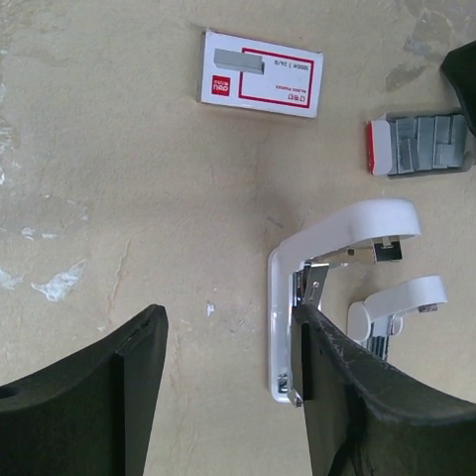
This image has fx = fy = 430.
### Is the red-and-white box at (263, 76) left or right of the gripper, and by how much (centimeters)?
right 1.2

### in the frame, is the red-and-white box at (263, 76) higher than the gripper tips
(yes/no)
Yes

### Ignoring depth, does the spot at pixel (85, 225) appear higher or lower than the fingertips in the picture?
Higher

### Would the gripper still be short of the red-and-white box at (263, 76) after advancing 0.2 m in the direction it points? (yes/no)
No

